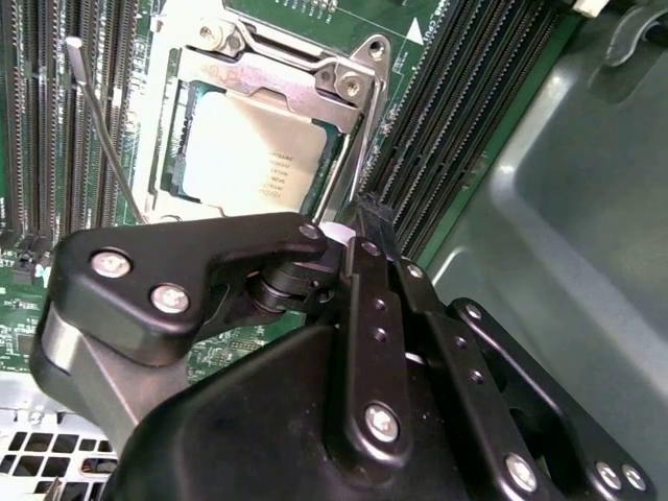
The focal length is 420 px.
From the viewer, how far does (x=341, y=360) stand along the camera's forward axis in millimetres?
79

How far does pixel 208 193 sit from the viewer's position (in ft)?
0.483

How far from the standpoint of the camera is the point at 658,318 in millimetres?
103

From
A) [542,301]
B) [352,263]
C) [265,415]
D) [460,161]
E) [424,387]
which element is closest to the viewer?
[265,415]

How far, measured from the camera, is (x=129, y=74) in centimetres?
12.7

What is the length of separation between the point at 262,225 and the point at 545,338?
0.095 m

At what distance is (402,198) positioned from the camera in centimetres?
16.7

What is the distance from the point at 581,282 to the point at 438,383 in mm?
66

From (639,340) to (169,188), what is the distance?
0.149 m

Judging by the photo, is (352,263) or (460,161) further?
(460,161)

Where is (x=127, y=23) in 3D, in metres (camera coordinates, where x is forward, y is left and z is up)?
(0.119, 0.059, 0.065)

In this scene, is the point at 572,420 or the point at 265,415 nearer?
the point at 265,415

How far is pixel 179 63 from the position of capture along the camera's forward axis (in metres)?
0.122

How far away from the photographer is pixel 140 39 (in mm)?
122

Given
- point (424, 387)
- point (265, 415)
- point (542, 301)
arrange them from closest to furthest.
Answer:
point (265, 415) → point (424, 387) → point (542, 301)

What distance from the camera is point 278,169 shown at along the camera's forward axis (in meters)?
0.145

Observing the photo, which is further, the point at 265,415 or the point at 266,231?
the point at 266,231

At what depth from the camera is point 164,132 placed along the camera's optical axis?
137mm

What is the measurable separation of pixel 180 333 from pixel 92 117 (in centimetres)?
9.8

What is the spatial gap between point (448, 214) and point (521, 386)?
9.0 centimetres

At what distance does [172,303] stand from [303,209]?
0.092m

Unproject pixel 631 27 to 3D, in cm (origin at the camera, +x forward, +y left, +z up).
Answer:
(12.1, -8.9, 6.5)

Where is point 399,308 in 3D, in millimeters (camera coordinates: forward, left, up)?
(99, -16, -15)
